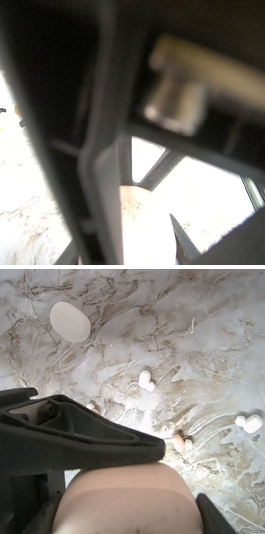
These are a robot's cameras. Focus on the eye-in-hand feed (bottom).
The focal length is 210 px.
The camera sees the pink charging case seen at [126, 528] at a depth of 3.1 inches.
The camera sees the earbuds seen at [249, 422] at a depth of 9.4 inches.
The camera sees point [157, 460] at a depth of 4.0 inches.
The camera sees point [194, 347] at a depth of 9.9 inches.
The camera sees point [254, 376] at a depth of 9.4 inches.
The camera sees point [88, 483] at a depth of 3.4 inches.
